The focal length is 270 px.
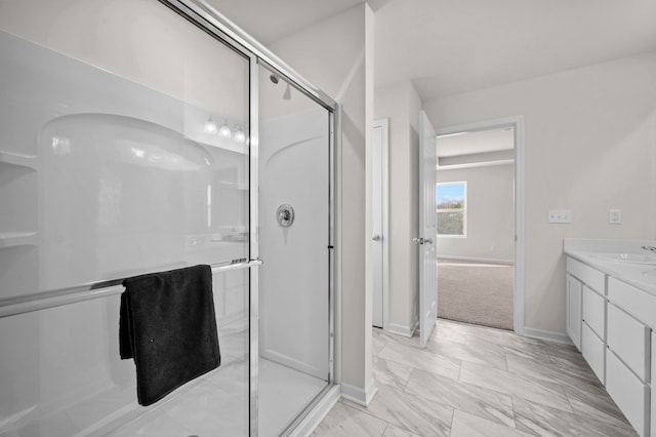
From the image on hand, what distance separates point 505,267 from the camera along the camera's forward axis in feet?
19.7

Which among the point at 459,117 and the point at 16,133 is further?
the point at 459,117

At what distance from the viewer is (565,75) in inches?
98.8

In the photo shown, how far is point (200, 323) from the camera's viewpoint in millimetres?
1005

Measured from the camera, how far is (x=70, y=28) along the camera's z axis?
1.14 metres

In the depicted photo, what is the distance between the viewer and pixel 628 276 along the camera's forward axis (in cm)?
147

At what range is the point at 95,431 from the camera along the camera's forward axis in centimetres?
130

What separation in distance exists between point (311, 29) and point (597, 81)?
8.36 ft

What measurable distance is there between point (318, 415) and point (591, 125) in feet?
10.6

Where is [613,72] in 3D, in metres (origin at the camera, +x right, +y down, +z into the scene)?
(2.47, -1.27, 2.36)

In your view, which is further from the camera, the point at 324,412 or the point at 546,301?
the point at 546,301

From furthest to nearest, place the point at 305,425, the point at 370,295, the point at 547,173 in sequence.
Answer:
the point at 547,173
the point at 370,295
the point at 305,425

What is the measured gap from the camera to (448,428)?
1.49 metres

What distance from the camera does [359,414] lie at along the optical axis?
1.60 meters

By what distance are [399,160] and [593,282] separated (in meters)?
1.75

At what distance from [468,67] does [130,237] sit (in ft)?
9.57

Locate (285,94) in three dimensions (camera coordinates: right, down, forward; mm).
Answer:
(-266, -772, 1702)

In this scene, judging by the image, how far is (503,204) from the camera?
22.3ft

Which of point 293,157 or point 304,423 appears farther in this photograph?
point 293,157

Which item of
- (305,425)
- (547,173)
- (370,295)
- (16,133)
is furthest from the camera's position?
(547,173)

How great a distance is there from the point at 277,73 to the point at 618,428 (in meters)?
2.64

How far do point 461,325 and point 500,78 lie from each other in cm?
252

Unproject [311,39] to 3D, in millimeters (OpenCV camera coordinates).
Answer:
(-121, -1280, 1948)
